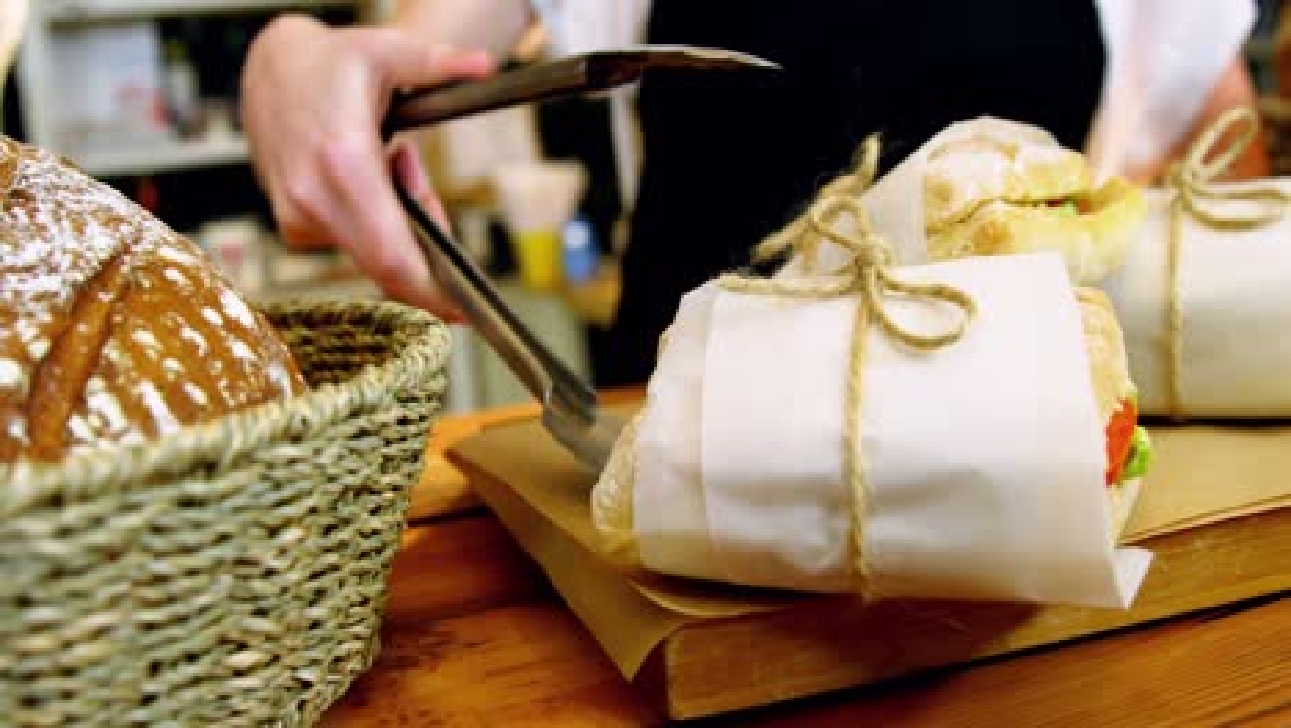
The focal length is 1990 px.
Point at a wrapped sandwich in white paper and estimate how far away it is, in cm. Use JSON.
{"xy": [886, 437], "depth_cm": 56.8}
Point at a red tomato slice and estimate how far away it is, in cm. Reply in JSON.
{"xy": [1118, 439], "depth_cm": 62.0}
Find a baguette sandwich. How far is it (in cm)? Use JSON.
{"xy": [1107, 412], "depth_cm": 60.6}
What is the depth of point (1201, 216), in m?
0.745
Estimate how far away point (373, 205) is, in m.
0.812
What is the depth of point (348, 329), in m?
0.696
